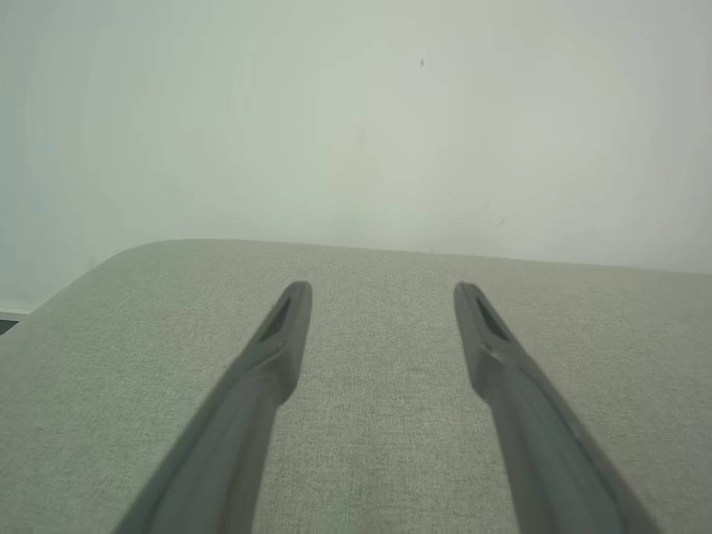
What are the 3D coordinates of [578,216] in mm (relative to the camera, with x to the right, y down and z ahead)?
(410, -92, 646)

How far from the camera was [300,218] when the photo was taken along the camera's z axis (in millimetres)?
651

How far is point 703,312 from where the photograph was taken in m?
0.375

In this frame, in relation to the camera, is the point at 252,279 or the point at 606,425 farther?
the point at 252,279

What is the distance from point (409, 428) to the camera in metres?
0.234

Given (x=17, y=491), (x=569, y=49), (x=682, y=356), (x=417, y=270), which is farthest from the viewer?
(x=569, y=49)

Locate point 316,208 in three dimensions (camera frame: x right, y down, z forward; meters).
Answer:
(-0.070, -0.105, 0.641)

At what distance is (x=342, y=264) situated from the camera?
1.403 ft

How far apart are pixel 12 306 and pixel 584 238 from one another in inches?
45.65

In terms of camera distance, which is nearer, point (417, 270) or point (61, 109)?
point (417, 270)

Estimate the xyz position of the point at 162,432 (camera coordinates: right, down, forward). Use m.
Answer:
(-0.120, 0.103, 0.228)

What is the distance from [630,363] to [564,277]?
159mm

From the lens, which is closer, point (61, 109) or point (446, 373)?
point (446, 373)

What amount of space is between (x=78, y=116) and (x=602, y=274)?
0.822 meters

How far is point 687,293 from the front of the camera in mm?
417

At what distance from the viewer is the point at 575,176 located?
611mm

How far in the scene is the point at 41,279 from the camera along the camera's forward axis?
2.350 feet

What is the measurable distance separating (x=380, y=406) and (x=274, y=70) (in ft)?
1.678

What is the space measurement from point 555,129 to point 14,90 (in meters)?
0.880

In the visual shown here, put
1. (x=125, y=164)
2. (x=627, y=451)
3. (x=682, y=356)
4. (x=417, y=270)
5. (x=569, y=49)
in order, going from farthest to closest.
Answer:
(x=125, y=164), (x=569, y=49), (x=417, y=270), (x=682, y=356), (x=627, y=451)

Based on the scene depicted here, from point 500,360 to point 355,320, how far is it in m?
0.251

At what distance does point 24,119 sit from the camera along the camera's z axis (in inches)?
22.70

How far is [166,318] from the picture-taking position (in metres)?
0.327
